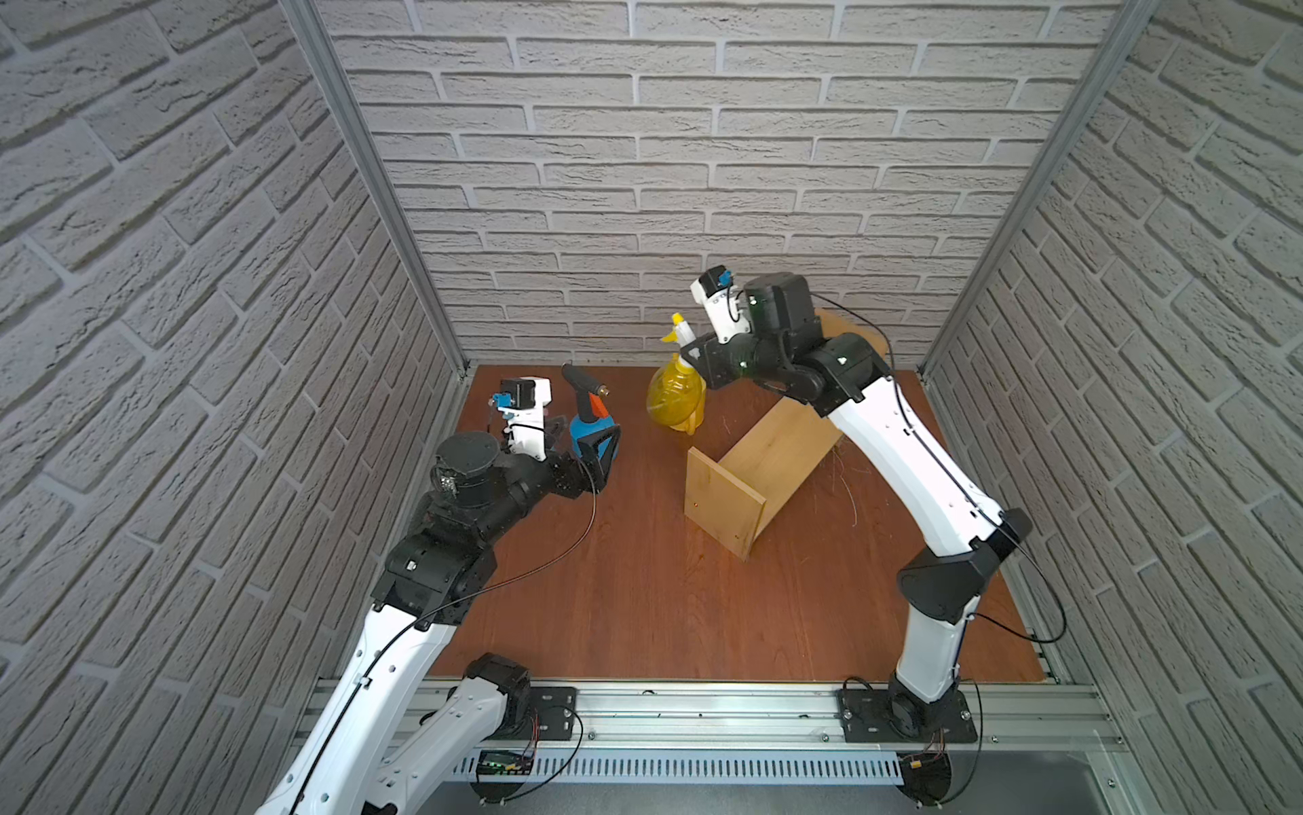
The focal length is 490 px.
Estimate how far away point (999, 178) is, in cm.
90.7
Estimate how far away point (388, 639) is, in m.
0.420
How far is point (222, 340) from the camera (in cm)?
59.3
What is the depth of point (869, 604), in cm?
86.9
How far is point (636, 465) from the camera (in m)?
1.039
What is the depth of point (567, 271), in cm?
106.0
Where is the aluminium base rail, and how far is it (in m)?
(651, 719), 0.774 m
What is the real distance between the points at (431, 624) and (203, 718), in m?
0.423
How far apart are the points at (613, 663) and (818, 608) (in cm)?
36.5
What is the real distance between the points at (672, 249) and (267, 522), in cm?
81.9
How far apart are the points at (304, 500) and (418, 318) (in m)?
0.481
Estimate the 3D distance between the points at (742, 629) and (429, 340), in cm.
91.4
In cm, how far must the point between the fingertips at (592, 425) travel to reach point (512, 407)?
13.8
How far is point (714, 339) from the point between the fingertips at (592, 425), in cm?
19.4
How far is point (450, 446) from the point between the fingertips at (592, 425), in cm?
21.0
